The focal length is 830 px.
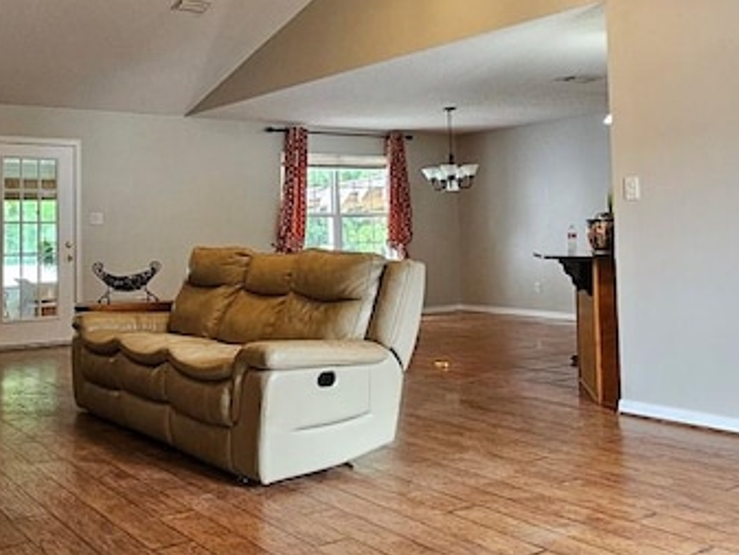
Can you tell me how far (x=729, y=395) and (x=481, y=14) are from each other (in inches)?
102

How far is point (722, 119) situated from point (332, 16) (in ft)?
10.4

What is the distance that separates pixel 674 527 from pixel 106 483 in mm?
2137

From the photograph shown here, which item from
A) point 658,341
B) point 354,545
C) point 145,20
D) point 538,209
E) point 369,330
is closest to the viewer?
point 354,545

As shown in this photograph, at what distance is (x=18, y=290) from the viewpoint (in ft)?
24.5

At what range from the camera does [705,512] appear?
3186 mm

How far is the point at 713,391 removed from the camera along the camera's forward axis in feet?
14.4

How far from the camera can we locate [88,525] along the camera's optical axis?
2936 mm

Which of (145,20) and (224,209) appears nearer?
(145,20)

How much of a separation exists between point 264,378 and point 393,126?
6.69 metres

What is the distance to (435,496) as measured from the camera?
131 inches

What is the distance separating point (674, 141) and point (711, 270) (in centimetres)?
69

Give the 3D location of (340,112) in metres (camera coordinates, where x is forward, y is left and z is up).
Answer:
(8.37, 0.30, 1.69)

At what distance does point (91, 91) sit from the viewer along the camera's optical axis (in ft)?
23.9

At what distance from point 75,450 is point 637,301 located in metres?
3.00

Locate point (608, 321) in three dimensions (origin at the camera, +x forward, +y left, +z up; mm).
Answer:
(5108, -1393, -240)

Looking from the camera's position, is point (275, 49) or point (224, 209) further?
point (224, 209)

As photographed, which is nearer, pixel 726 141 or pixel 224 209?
pixel 726 141

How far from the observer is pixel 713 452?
3.99 metres

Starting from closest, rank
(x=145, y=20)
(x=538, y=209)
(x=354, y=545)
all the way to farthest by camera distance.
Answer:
(x=354, y=545) < (x=145, y=20) < (x=538, y=209)

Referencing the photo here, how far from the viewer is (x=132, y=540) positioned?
2799mm

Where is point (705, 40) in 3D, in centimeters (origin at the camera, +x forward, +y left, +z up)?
(425, -168, 120)

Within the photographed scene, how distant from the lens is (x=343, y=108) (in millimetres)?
8083
